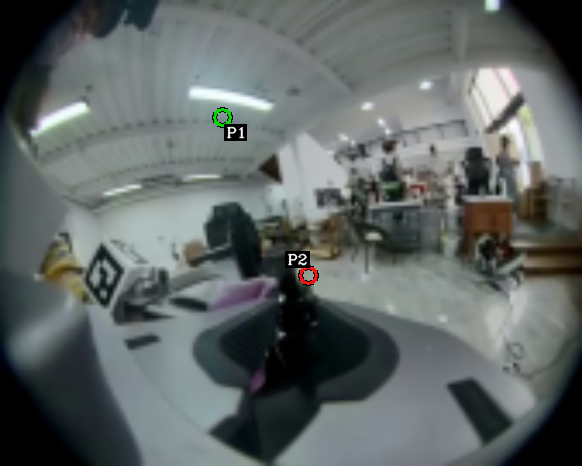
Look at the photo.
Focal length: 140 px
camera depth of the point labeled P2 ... 1.93m
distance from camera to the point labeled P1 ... 1.98m
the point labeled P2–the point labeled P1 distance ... 3.22m
